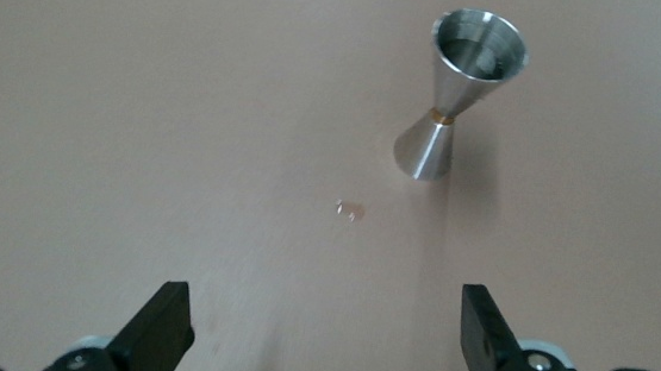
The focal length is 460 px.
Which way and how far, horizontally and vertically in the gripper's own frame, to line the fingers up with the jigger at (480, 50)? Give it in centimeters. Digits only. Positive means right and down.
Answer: [7.8, -9.1]
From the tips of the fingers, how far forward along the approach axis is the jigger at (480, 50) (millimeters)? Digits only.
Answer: 97
